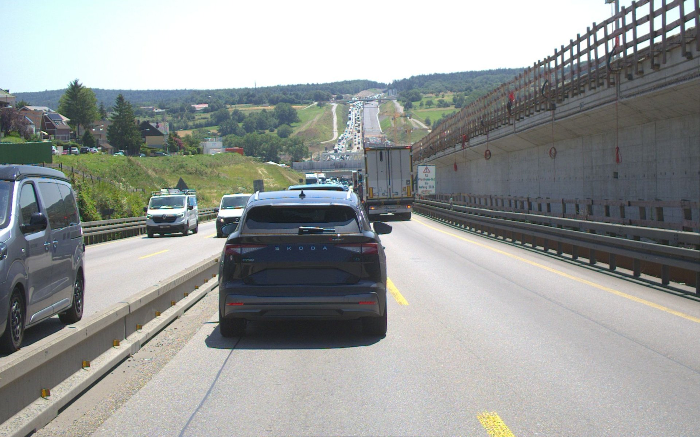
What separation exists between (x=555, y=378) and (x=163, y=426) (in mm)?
3711

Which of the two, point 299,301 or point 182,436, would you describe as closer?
point 182,436

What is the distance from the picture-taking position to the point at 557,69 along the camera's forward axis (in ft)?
146

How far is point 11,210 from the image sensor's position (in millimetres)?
14244

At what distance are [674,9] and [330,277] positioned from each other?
18.5 meters

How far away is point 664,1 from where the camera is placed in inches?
1167

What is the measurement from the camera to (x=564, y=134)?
1899 inches

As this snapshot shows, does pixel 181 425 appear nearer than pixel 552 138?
Yes

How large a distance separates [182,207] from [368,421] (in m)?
50.3

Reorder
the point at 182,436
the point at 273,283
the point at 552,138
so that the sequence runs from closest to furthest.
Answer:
the point at 182,436 → the point at 273,283 → the point at 552,138

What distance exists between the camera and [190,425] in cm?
844

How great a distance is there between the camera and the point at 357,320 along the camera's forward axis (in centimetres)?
1262

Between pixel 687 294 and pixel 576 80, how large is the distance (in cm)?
2300

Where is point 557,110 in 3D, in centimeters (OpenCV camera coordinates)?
(762, -376, 4537)

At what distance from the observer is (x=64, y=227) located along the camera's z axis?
13988 millimetres

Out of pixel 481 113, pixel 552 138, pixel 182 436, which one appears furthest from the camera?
pixel 481 113

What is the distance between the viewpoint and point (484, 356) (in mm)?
11975

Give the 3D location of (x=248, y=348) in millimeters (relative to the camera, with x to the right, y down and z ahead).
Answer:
(-1002, 1351, 12618)

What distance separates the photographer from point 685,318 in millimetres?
15660

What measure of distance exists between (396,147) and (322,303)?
179 ft

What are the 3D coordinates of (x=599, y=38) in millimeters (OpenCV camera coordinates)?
(7436, -5147, 36896)

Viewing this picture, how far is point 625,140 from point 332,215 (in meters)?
28.1

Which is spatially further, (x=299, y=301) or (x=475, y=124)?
(x=475, y=124)
